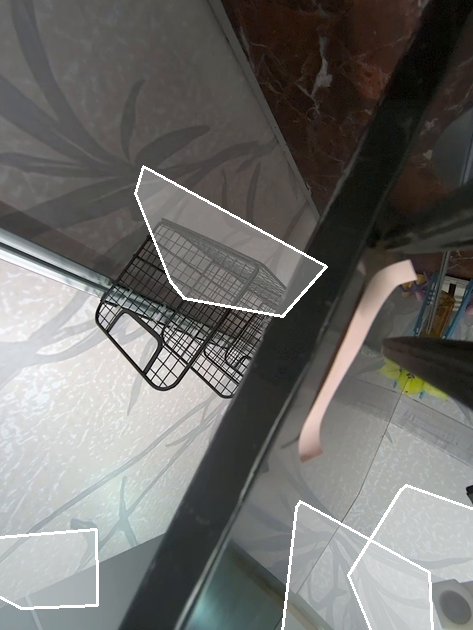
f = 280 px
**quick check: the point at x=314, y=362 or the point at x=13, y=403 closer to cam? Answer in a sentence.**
Depth-wise, of the point at x=314, y=362 and the point at x=13, y=403, the nearer is the point at x=314, y=362.

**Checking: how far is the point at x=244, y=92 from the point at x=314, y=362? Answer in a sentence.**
The direct distance between the point at x=244, y=92 and the point at x=314, y=362 works out to 53.6 cm.

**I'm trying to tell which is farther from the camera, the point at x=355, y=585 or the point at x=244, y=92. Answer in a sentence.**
In this photo, of the point at x=355, y=585 and the point at x=244, y=92, the more distant one is the point at x=355, y=585.

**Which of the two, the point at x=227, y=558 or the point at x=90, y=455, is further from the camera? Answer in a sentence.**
Of the point at x=227, y=558 and the point at x=90, y=455, the camera is farther from the point at x=90, y=455.

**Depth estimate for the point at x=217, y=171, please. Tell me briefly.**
The camera depth at the point at x=217, y=171 is 48.2 cm.

